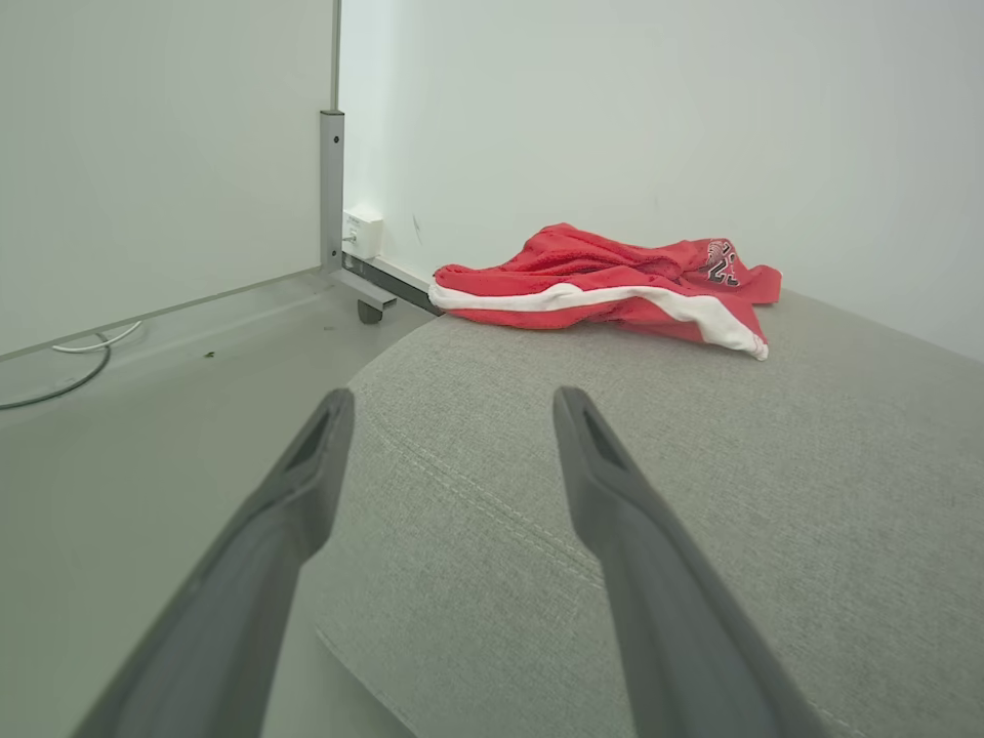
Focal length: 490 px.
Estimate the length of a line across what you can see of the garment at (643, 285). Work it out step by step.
True span: about 25.4 cm
Endpoints: (496, 266), (772, 303)
Span in the image = sqrt((772 - 496)^2 + (303 - 266)^2) = 278 px
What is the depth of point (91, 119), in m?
0.614
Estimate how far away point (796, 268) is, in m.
0.662
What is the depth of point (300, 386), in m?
0.817
